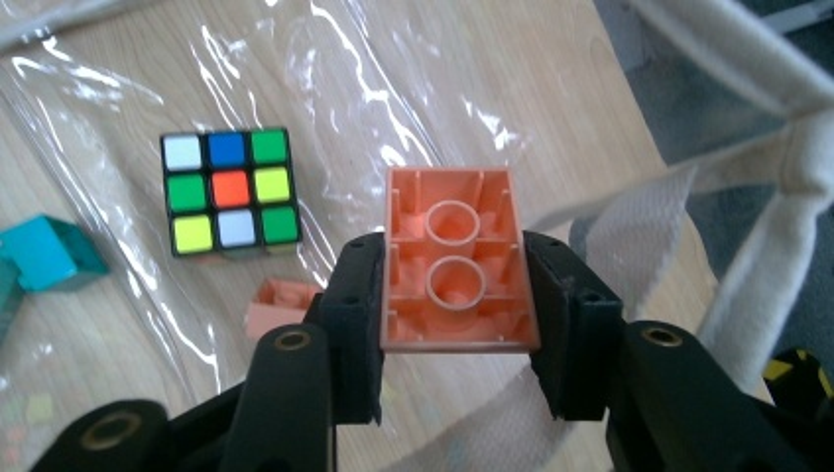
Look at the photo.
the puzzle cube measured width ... 5.4 cm
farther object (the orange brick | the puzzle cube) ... the puzzle cube
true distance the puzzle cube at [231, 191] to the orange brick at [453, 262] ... 13.6 cm
